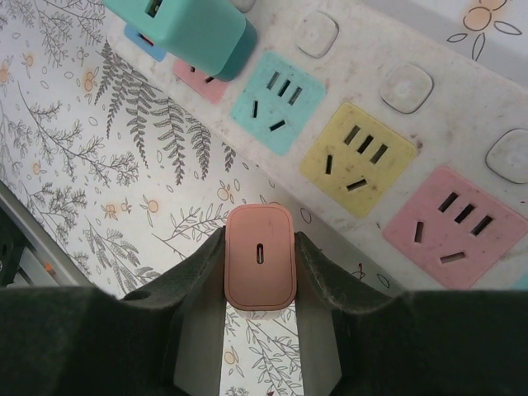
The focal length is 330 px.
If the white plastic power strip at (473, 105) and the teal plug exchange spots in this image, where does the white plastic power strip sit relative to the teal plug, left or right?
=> left
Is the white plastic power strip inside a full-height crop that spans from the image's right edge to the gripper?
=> yes
